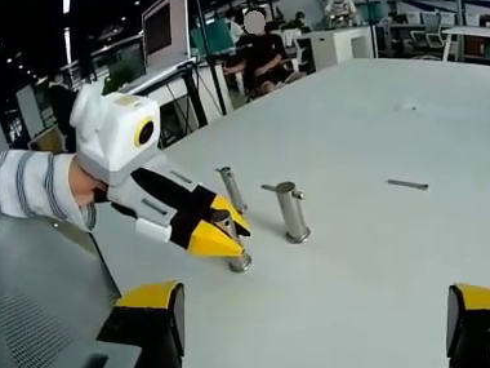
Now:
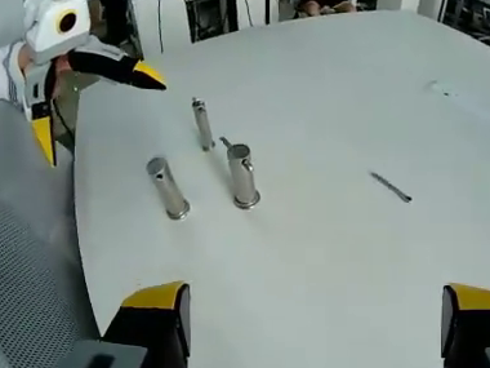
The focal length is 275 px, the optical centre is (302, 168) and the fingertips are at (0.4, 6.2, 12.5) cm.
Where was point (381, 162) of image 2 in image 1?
[391, 168]
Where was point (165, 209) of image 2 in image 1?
[228, 266]
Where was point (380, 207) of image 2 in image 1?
[407, 203]
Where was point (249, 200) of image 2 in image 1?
[301, 234]
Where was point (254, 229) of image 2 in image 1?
[317, 256]
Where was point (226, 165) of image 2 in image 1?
[272, 210]
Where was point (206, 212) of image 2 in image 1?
[269, 255]
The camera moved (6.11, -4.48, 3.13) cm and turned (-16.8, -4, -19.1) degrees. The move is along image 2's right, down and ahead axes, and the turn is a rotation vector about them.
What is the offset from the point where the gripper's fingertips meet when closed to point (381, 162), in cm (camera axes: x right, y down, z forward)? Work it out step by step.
In image 1: (391, 168)
Lens distortion: small
With the camera's turn undone = (391, 168) rotated by (16.8, 4, 19.1) degrees = (424, 120)
Parallax in x = 424 - 381 = 43 px
Pixels from centre = 424 - 302 = 122 px
Depth = (focal length × move right - pixels from centre × move ahead) / parallax = (275 × 6.11 - 122 × 3.13) / 43 = (1680.25 - 381.86) / 43 = 1298.39 / 43 = 30.2 cm
Right of the camera ≈ 8.9 cm
Down from the camera ≈ -0.7 cm
From the fingertips = (right, down, depth) - fingertips = (8.9, -0.7, 30.2) - (0.4, 6.2, 12.5) = (8.5, -6.9, 17.7) cm
Between the fingers? no
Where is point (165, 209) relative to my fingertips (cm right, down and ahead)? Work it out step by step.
In image 1: (228, 266)
Lens distortion: too large to triangulate
Depth ≈ 25.0 cm
Right of the camera ≈ -13.7 cm
Down from the camera ≈ 4.2 cm
From the fingertips = (right, down, depth) - fingertips = (-13.7, 4.2, 25.0) - (0.4, 6.2, 12.5) = (-14.1, -2.0, 12.5) cm
Between the fingers? no
